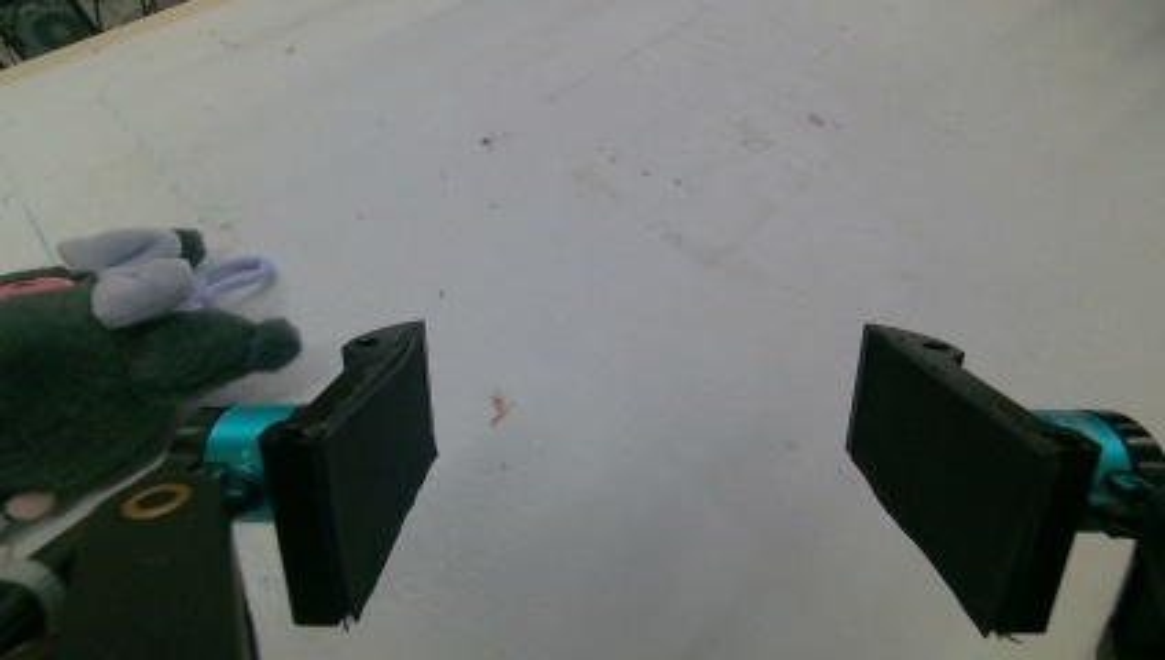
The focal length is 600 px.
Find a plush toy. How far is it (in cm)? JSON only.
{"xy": [119, 339], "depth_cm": 15.5}
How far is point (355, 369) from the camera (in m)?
0.085
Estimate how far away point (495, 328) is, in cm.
20.3
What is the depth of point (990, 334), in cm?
18.9
